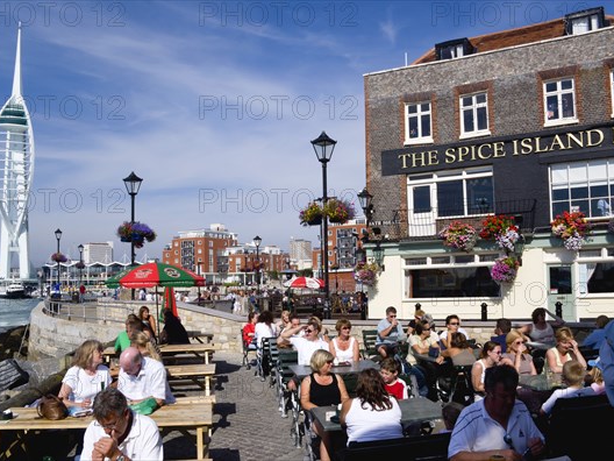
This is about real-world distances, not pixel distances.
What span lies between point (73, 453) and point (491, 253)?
57.2 feet

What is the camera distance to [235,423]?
9386mm

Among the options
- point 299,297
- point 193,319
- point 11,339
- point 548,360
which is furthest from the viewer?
point 11,339

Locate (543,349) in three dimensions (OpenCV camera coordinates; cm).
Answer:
(413, 208, 1048)

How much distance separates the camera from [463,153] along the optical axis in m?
23.3

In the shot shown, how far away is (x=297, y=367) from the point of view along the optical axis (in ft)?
30.6

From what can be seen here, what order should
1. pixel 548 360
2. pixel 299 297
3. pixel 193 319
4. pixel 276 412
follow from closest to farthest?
pixel 548 360 → pixel 276 412 → pixel 193 319 → pixel 299 297

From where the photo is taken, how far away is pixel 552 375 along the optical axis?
7.66 m

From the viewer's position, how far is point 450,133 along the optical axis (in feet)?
77.4

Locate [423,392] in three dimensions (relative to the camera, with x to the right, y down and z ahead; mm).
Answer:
(1879, 2607, 9677)

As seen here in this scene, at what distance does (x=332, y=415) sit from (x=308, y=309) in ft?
64.8

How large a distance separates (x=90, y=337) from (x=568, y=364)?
2212 cm

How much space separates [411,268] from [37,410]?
18.4 m

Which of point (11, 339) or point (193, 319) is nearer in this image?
point (193, 319)

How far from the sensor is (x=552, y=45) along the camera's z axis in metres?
22.0

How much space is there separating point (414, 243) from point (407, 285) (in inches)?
67.0

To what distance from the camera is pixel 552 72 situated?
863 inches

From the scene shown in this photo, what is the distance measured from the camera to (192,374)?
9.81 metres

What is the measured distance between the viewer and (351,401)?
19.0 ft

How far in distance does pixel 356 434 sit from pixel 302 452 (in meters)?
2.44

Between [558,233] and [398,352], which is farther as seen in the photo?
[558,233]

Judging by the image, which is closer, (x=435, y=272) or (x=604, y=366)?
(x=604, y=366)

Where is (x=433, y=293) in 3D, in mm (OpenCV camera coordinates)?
(4926, 2474, 23500)
